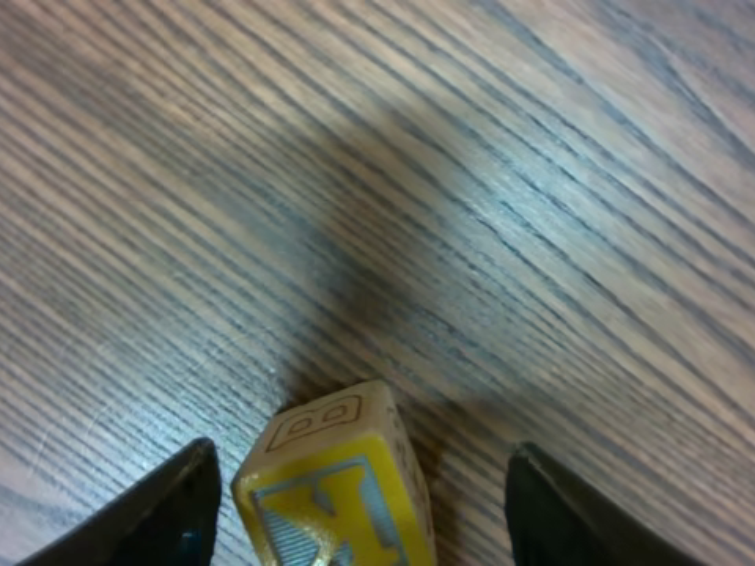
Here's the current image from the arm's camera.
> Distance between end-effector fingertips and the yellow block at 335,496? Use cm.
0.8 cm
